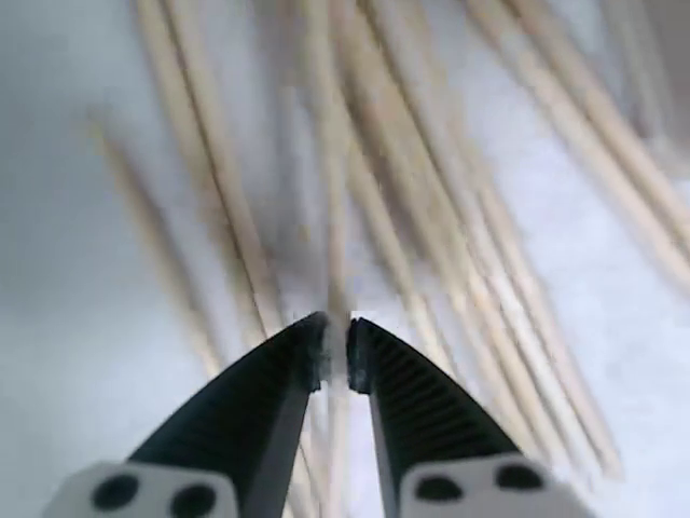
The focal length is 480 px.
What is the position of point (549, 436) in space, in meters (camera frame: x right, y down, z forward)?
(0.065, 0.060, 0.164)

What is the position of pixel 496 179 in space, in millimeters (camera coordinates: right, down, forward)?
(40, -23, 139)

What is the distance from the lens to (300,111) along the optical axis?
0.131 meters

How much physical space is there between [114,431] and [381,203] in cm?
12.2

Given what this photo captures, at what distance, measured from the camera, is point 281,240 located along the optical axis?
0.468 ft

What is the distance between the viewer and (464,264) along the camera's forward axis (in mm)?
146

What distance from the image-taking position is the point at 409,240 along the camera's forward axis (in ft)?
0.470

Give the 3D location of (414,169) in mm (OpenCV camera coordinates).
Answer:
(17, -25, 137)

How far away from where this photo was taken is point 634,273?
0.525 ft

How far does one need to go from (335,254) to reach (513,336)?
0.204 feet

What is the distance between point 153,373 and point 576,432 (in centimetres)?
14.2

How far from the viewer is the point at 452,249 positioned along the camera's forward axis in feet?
0.474

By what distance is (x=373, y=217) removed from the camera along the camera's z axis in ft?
0.462

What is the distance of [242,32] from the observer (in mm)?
127

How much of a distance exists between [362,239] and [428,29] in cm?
5.8

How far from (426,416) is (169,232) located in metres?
0.089

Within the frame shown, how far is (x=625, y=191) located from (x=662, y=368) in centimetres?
6.9

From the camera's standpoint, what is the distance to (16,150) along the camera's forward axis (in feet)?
0.460
